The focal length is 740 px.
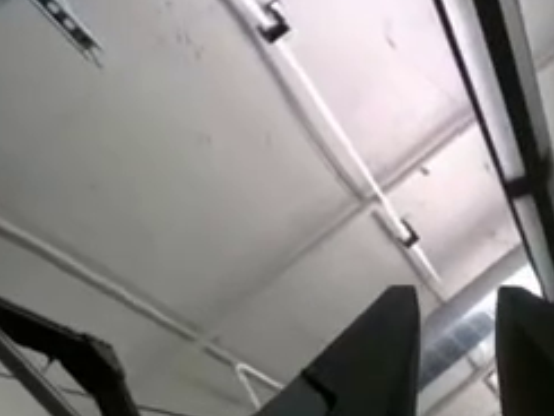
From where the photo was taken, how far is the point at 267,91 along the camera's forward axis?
1596 millimetres

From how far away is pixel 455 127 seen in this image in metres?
1.924

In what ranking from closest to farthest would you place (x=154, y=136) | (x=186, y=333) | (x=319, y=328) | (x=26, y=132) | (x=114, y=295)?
(x=26, y=132) < (x=154, y=136) < (x=114, y=295) < (x=186, y=333) < (x=319, y=328)

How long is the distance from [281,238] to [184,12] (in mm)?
714

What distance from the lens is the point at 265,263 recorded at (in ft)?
6.447

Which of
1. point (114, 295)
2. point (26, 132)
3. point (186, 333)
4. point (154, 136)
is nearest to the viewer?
point (26, 132)

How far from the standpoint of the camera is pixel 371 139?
5.969 feet

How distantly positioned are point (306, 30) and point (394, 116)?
0.385 metres

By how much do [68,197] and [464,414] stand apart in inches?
81.51

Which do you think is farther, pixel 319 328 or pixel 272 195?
pixel 319 328

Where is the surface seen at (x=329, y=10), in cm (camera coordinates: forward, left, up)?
(152.2, -11.1, 41.2)

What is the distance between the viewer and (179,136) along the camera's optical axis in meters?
1.580

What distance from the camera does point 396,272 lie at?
224.9cm

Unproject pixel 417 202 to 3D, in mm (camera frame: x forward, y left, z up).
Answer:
(2054, -400, 16)

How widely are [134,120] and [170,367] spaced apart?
0.813 meters

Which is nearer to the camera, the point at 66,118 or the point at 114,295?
the point at 66,118

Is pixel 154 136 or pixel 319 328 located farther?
pixel 319 328

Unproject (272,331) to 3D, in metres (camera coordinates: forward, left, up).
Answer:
(2.157, 0.005, -0.354)

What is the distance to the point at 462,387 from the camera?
9.312ft

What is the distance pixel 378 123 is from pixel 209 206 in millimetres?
455

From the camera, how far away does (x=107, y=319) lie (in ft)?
6.009

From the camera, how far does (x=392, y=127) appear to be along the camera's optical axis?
5.992 ft

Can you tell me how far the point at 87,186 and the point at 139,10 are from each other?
1.296 feet
